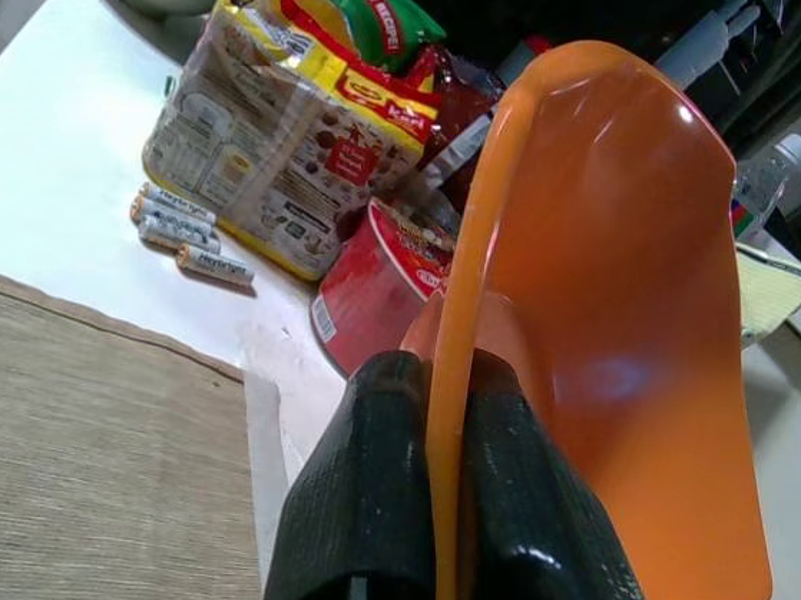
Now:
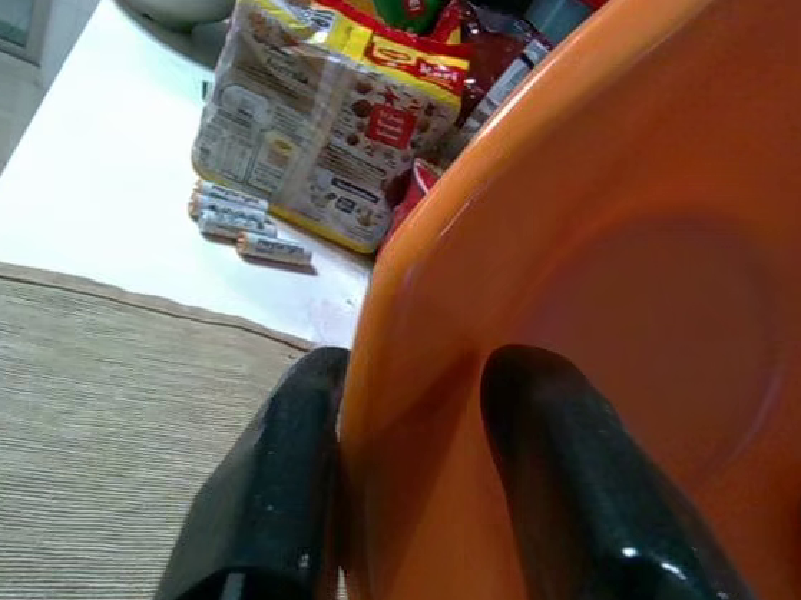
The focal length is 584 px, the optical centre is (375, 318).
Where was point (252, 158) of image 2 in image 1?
[207, 168]
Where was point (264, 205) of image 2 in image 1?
[211, 218]
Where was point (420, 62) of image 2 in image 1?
[390, 103]
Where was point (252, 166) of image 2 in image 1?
[205, 177]
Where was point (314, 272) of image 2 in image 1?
[254, 294]
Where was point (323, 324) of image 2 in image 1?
[254, 350]
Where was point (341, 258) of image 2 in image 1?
[283, 282]
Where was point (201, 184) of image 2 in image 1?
[148, 187]
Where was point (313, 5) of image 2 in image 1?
[291, 27]
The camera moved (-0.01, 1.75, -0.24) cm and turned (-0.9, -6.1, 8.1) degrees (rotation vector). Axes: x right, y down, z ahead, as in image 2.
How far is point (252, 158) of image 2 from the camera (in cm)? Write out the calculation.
In image 1: (207, 168)
Lens distortion: small
Corrected for the turn = (207, 168) rotated by (0.9, 6.1, -8.1) degrees = (252, 183)
Shift in y = 183 − 158 = 25 px
Pixels from centre = 183 − 318 = -135 px
Depth = (focal length × move down − pixels from centre × move ahead) ÷ shift = (584 × 1.75 − (-135) × (-0.24)) ÷ 25 = (1022 − 32.4) ÷ 25 = 989.6 ÷ 25 = 39.6 cm
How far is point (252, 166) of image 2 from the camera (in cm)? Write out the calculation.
In image 1: (205, 177)
Lens distortion: small
Corrected for the turn = (205, 177) rotated by (0.9, 6.1, -8.1) degrees = (252, 192)
Shift in y = 192 − 166 = 26 px
Pixels from centre = 192 − 318 = -126 px
Depth = (focal length × move down − pixels from centre × move ahead) ÷ shift = (584 × 1.75 − (-126) × (-0.24)) ÷ 26 = (1022 − 30.24) ÷ 26 = 991.76 ÷ 26 = 38.1 cm
